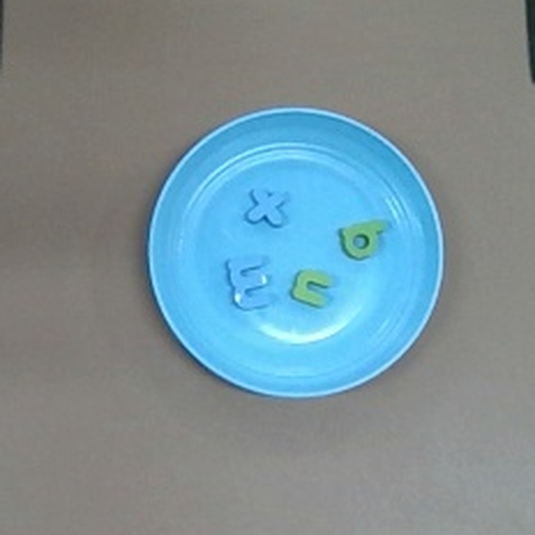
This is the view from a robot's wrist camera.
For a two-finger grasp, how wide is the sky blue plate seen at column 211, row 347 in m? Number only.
0.201
